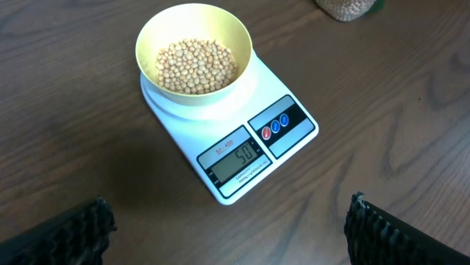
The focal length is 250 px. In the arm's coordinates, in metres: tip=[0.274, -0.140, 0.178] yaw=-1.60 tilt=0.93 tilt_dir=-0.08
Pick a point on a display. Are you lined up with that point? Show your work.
Display: pixel (242, 156)
Going straight down, the gripper lands at: (217, 238)
Offset right in the image ≈ 0.024 m
Offset up in the image ≈ 0.084 m
Image right, in the arm's axes = (cos(yaw), sin(yaw)) = (cos(-1.60), sin(-1.60)) = (-0.029, -1.000)
Image up, in the arm's axes = (-sin(yaw), cos(yaw)) = (1.000, -0.029)
Move = offset right · image right + offset up · image up = 0.024 · (-0.029, -1.000) + 0.084 · (1.000, -0.029) = (0.083, -0.026) m
Goal = tip + move = (0.274, -0.140) + (0.083, -0.026) = (0.357, -0.166) m
Length of the move = √(0.083² + (-0.026)²) = 0.087 m
Lined up (within 0.02 m)? 0.087 ≥ 0.02, so no
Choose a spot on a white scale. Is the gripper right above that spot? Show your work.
White scale: pixel (239, 135)
Going straight down, the gripper lands at: (217, 238)
Offset right in the image ≈ 0.020 m
Offset up in the image ≈ 0.107 m
Image right, in the arm's axes = (cos(yaw), sin(yaw)) = (cos(-1.60), sin(-1.60)) = (-0.029, -1.000)
Image up, in the arm's axes = (-sin(yaw), cos(yaw)) = (1.000, -0.029)
Move = offset right · image right + offset up · image up = 0.020 · (-0.029, -1.000) + 0.107 · (1.000, -0.029) = (0.106, -0.023) m
Goal = tip + move = (0.274, -0.140) + (0.106, -0.023) = (0.380, -0.163) m
Length of the move = √(0.106² + (-0.023)²) = 0.108 m
Lined up (within 0.02 m)? 0.108 ≥ 0.02, so no
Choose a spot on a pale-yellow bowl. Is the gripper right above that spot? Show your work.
Pale-yellow bowl: pixel (201, 21)
Going straight down, the gripper lands at: (217, 238)
Offset right in the image ≈ -0.029 m
Offset up in the image ≈ 0.228 m
Image right, in the arm's axes = (cos(yaw), sin(yaw)) = (cos(-1.60), sin(-1.60)) = (-0.029, -1.000)
Image up, in the arm's axes = (-sin(yaw), cos(yaw)) = (1.000, -0.029)
Move = offset right · image right + offset up · image up = -0.029 · (-0.029, -1.000) + 0.228 · (1.000, -0.029) = (0.229, 0.022) m
Goal = tip + move = (0.274, -0.140) + (0.229, 0.022) = (0.503, -0.118) m
Length of the move = √(0.229² + 0.022²) = 0.230 m
Lined up (within 0.02 m)? 0.230 ≥ 0.02, so no
